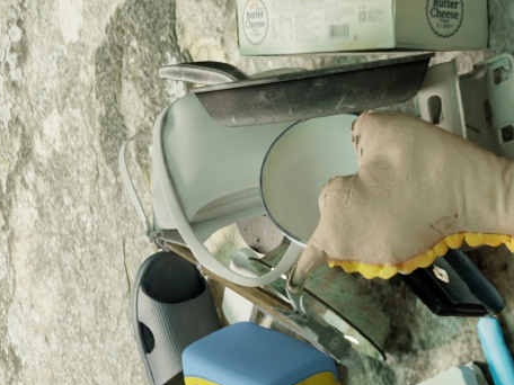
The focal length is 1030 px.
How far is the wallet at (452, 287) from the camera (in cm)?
85.0
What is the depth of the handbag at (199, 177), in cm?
93.8
